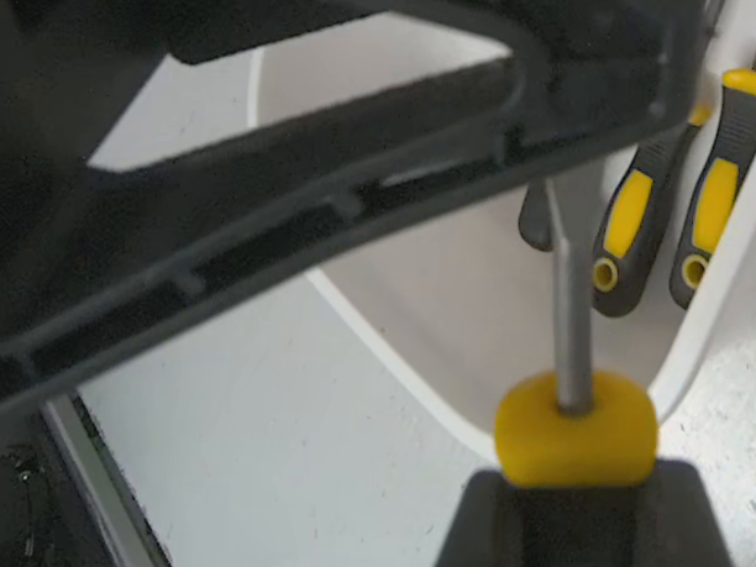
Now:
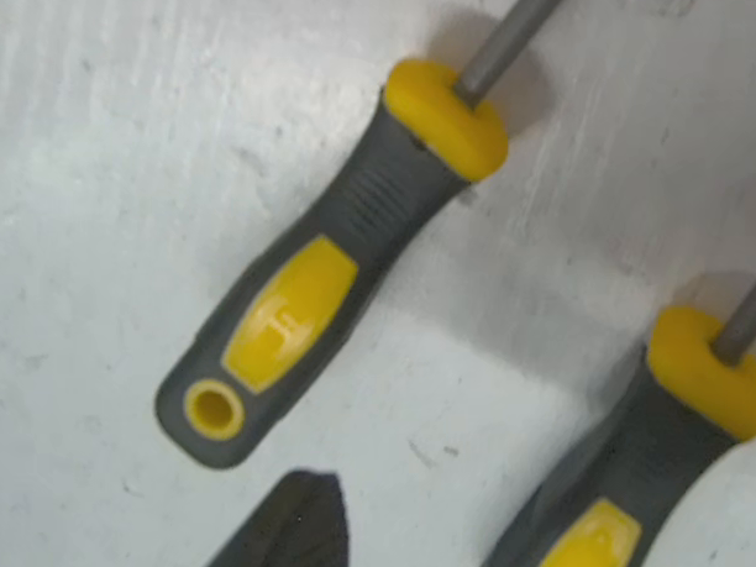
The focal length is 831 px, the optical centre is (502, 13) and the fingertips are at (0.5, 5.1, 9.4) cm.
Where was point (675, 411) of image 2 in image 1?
out of view
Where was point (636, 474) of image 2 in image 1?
out of view
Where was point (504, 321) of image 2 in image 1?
out of view
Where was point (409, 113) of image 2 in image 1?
out of view
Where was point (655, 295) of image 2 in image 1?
out of view
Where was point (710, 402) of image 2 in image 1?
out of view
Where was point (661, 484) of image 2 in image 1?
out of view
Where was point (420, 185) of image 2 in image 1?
out of view
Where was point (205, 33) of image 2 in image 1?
[752, 434]
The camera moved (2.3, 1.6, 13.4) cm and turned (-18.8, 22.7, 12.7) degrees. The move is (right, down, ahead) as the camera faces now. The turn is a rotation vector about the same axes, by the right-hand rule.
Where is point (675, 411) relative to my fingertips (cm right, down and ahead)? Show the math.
Same point in image 1: out of view, so can't triangulate
Estimated depth ≈ 9.8 cm
Right of the camera ≈ 2.0 cm
Down from the camera ≈ 4.4 cm
Offset = (right, down, depth) − fingertips = (2.0, 4.4, 9.8) − (0.5, 5.1, 9.4) = (1.5, -0.7, 0.4) cm
Is that point where the fingertips would close? maybe
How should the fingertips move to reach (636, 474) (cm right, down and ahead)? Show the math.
Same point in image 1: out of view, so can't triangulate
Estimated depth ≈ 10.0 cm
Right of the camera ≈ 1.6 cm
Down from the camera ≈ 5.2 cm
Offset = (right, down, depth) − fingertips = (1.6, 5.2, 10.0) − (0.5, 5.1, 9.4) = (1.1, 0.1, 0.6) cm
Is that point where the fingertips would close? yes
